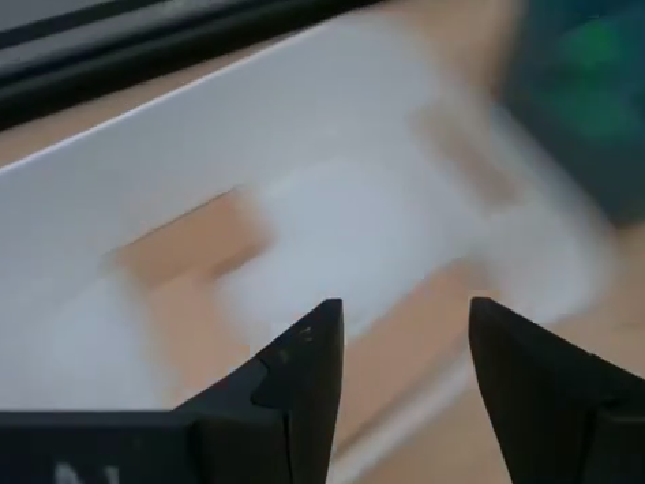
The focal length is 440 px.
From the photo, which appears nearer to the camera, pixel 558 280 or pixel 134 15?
pixel 558 280

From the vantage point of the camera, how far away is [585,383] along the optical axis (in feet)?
0.20

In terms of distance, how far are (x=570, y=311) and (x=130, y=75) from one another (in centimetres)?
25.8

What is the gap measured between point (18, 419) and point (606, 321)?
22.5 cm

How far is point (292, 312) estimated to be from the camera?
0.20 m

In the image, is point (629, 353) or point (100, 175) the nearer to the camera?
point (629, 353)

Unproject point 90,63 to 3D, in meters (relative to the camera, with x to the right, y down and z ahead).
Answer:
(-0.122, -0.095, 0.246)

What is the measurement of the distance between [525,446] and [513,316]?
0.03 m

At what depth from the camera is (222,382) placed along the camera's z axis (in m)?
0.07

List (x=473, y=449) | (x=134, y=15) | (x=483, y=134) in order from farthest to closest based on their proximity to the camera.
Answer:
(x=134, y=15) → (x=483, y=134) → (x=473, y=449)

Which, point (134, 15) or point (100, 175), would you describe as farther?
point (134, 15)

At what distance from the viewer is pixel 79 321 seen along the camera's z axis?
0.647 ft

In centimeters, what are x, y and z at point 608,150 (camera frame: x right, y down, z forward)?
(14.0, -4.5, 20.4)

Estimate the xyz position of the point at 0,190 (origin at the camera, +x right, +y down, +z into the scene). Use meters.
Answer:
(-0.149, -0.024, 0.218)

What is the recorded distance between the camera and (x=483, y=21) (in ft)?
0.86

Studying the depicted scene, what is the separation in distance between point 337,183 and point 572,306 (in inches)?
5.00

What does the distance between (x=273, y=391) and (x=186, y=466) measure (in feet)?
0.08

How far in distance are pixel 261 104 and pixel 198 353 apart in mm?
130

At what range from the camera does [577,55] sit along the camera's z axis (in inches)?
7.80

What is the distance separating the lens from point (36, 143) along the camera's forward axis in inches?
9.20

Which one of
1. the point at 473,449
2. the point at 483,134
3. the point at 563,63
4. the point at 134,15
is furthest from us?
the point at 134,15

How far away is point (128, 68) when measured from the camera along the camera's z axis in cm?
25.0

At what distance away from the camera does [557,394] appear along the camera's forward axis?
0.06 meters
